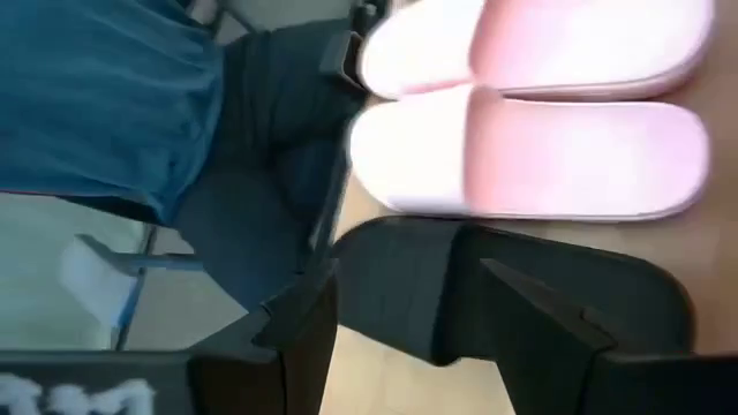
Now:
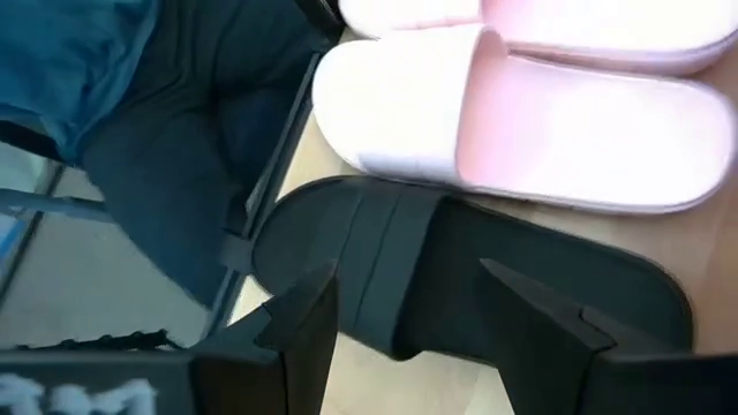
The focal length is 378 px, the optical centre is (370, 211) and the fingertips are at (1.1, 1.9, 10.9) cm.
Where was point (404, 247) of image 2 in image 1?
[433, 271]
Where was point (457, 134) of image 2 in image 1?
[462, 173]
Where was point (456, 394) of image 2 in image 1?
[499, 395]
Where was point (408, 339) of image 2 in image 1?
[446, 347]
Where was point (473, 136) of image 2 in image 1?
[479, 171]
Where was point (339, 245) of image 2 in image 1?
[385, 273]
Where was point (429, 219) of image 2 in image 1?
[449, 246]
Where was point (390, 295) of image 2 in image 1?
[425, 312]
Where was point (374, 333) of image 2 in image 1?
[416, 344]
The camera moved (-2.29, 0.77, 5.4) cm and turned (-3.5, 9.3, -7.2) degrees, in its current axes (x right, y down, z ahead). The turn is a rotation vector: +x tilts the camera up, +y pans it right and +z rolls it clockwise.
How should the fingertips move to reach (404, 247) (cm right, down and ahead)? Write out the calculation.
Same point in image 1: (433, 271)
Lens distortion: small
Without the rotation = (433, 271) rotated by (3.5, -9.3, 7.2) degrees = (365, 250)
Disparity in x = 365 − 404 = -39 px
Pixels from centre = 365 − 370 = -5 px
Depth = (focal length × move right − pixels from centre × move ahead) / disparity = (378 × (-2.29) − (-5) × 5.4) / (-39) = (-865.62 − (-27)) / (-39) = -838.62 / (-39) = 21.5 cm
Right of the camera = (x − centre x) × depth / focal length = (404 − 370) × 21.5 / 378 = 1.9 cm
Down from the camera = (y − centre y) × depth / focal length = (247 − 211) × 21.5 / 378 = 2.0 cm
Offset = (right, down, depth) − fingertips = (1.9, 2.0, 21.5) − (1.1, 1.9, 10.9) = (0.8, 0.1, 10.6) cm
Between the fingers? no
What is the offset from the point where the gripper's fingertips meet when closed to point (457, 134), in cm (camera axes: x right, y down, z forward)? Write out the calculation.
Same point in image 1: (462, 173)
Lens distortion: small
Without the rotation = (462, 173) rotated by (3.5, -9.3, 7.2) degrees = (405, 159)
Disparity in x = 405 − 457 = -52 px
Pixels from centre = 405 − 370 = 35 px
Depth = (focal length × move right − pixels from centre × move ahead) / disparity = (378 × (-2.29) − 35 × 5.4) / (-52) = (-865.62 − 189) / (-52) = -1054.62 / (-52) = 20.3 cm
Right of the camera = (x − centre x) × depth / focal length = (457 − 370) × 20.3 / 378 = 4.7 cm
Down from the camera = (y − centre y) × depth / focal length = (134 − 211) × 20.3 / 378 = -4.1 cm
Offset = (right, down, depth) − fingertips = (4.7, -4.1, 20.3) − (1.1, 1.9, 10.9) = (3.6, -6.0, 9.4) cm
Between the fingers? no
